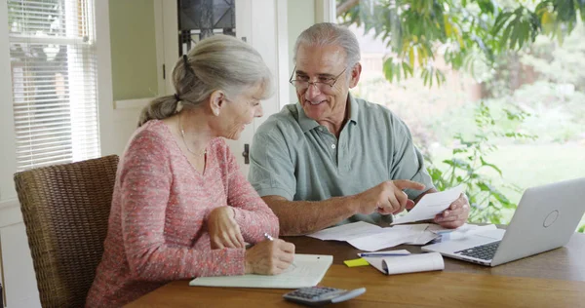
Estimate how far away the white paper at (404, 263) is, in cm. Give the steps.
Edges: (371, 265), (444, 260)
Actual size ≈ 17.8 cm
Apparent size = sqrt((444 - 371)^2 + (265 - 260)^2) = 73 px
Focal length ≈ 710 px
Depth = focal length * actual size / apparent size = 710 * 17.8 / 73 = 173.1 cm
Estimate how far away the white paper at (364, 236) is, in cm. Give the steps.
Edges: (310, 234), (431, 240)
Actual size ≈ 35.7 cm
Apparent size = sqrt((431 - 310)^2 + (240 - 234)^2) = 121 px
Depth = focal length * actual size / apparent size = 710 * 35.7 / 121 = 209.5 cm
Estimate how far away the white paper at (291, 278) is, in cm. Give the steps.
Edges: (190, 280), (328, 268)
Actual size ≈ 31.8 cm
Apparent size = sqrt((328 - 190)^2 + (280 - 268)^2) = 139 px
Depth = focal length * actual size / apparent size = 710 * 31.8 / 139 = 162.4 cm
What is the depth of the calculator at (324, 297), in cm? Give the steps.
Edges: (283, 295), (361, 295)
Actual size ≈ 16.3 cm
Apparent size = 361 - 283 = 78 px
Depth = focal length * actual size / apparent size = 710 * 16.3 / 78 = 148.4 cm
